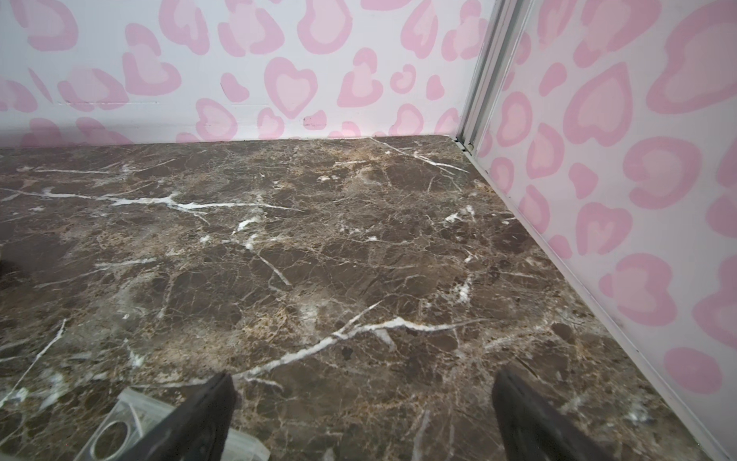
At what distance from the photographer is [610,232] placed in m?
0.286

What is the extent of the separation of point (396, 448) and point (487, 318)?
4.45 inches

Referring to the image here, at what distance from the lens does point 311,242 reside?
25.6cm

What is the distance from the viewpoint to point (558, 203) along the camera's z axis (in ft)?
1.118

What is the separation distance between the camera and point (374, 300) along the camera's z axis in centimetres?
21.8

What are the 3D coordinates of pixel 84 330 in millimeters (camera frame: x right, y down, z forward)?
(-202, 66, 182)

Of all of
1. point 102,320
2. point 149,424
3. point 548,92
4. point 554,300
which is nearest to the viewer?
point 149,424

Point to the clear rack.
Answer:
(115,432)

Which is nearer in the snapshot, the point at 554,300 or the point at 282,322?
the point at 282,322

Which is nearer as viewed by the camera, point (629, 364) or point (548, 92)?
point (629, 364)

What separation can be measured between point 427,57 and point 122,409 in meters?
0.470

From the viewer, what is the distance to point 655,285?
0.250 metres

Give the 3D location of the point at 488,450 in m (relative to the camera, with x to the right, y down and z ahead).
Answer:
(0.070, 0.121, 0.156)

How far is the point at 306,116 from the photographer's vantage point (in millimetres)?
414

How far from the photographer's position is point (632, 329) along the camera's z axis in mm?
270

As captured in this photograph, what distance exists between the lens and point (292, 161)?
34.9 centimetres

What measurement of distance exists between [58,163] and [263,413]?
389 millimetres

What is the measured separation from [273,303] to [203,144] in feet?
0.894
